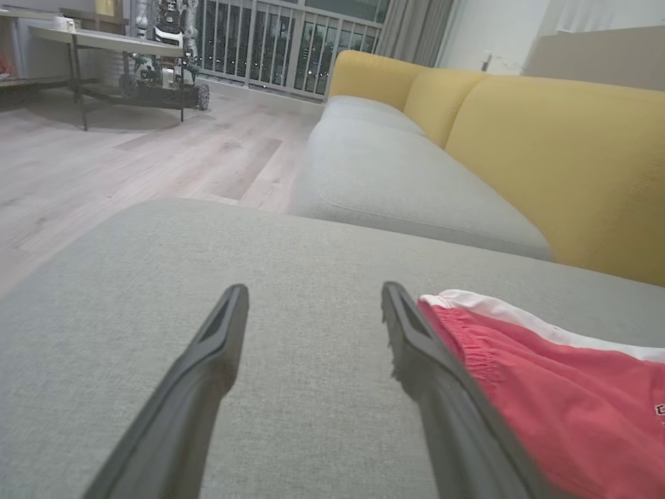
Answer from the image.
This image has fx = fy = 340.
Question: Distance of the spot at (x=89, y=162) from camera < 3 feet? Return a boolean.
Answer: false

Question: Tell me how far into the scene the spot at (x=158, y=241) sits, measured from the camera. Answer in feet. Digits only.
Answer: 1.2

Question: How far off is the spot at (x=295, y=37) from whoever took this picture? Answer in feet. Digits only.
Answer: 12.2

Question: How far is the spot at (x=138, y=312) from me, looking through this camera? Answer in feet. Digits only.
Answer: 0.9

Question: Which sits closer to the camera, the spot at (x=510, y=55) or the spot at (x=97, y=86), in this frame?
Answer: spot at (x=510, y=55)

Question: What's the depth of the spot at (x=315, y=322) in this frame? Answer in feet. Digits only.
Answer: 1.0

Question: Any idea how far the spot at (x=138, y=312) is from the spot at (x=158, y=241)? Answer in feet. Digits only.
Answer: 0.4

